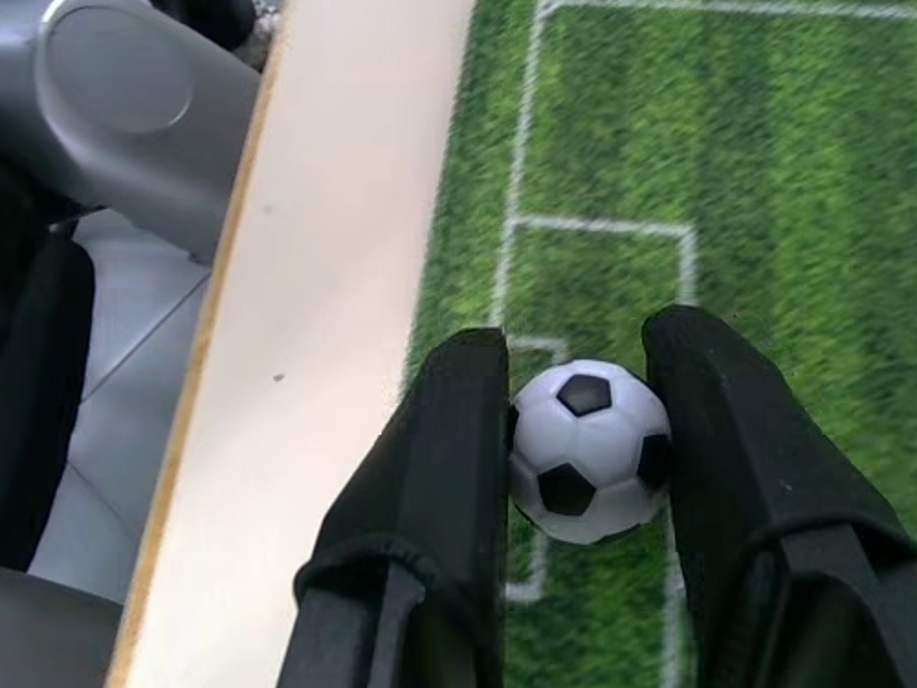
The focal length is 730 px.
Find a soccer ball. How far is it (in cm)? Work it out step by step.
Location: (587, 446)
Edge pixels: (590, 360), (590, 543)
Size in pixels = 543 − 360 = 183 px
Real size ≈ 2.1 cm
Depth = focal length × real size ÷ size in pixels = 730 × 2.1 ÷ 183 = 8.4 cm
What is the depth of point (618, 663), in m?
0.09
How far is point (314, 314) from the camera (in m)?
0.12
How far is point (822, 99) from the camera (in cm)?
12.6
